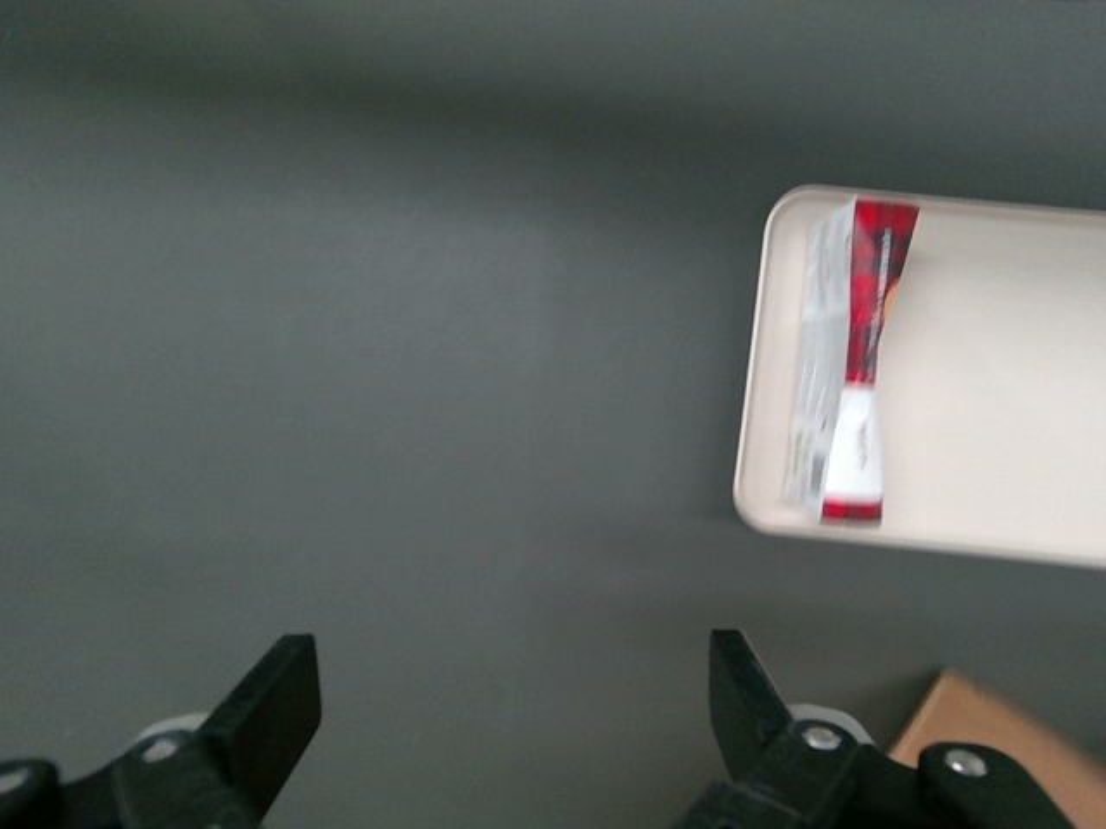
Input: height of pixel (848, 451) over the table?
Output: 0.031 m
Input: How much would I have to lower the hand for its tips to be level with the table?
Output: 0.379 m
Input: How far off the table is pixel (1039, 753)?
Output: 0.039 m
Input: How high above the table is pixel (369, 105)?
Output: 0.000 m
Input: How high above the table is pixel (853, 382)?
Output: 0.040 m
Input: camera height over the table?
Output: 0.538 m
